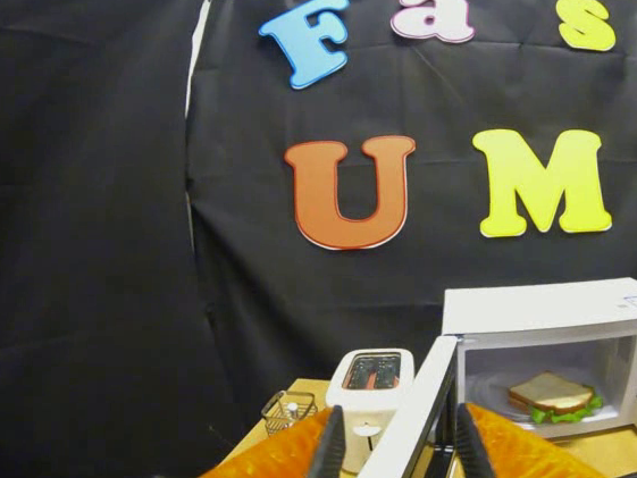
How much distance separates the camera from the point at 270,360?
0.881 metres

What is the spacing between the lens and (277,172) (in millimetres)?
854

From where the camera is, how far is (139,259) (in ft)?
2.396

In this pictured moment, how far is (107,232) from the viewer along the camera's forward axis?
0.672 metres

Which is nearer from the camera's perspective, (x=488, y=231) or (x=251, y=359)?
(x=488, y=231)

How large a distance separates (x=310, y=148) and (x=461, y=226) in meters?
0.410

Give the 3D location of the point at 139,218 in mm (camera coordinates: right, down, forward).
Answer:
(-405, -54, 738)

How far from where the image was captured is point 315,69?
835 millimetres

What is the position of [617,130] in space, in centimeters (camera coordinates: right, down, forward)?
(72.8, -33.7, 64.7)

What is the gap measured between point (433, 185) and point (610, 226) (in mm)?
466

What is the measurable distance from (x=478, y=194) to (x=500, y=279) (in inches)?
9.13

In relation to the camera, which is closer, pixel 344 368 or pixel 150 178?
pixel 344 368

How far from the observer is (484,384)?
54.6 cm

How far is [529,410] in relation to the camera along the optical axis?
1.392ft

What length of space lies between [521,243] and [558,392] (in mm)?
431

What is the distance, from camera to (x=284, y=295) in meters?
0.851

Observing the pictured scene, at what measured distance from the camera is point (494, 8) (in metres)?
0.712

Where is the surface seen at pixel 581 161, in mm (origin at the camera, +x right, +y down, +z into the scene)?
(619, -227, 687)

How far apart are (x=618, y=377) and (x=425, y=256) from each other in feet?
1.655

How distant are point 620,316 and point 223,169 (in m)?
0.880
